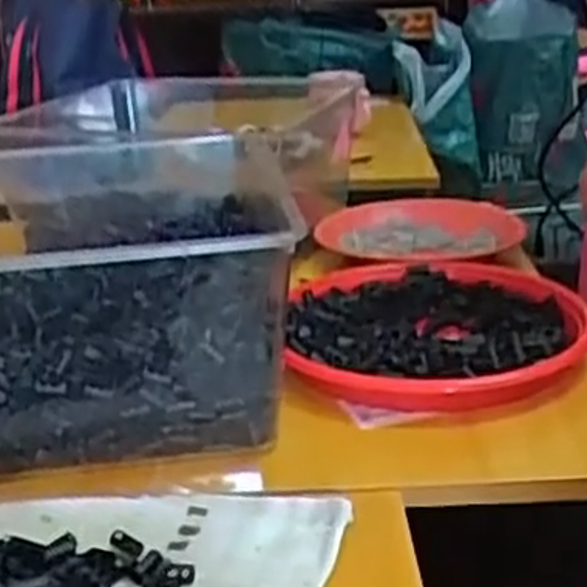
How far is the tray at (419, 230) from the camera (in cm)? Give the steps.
Opposite edges: (312, 230), (526, 230)
Real span: about 21.5 cm
Span in the image = 526 - 312 = 214 px
Focal length: about 1050 px
Depth = focal length * real span / span in the image = 1050 * 21.5 / 214 = 105.5 cm
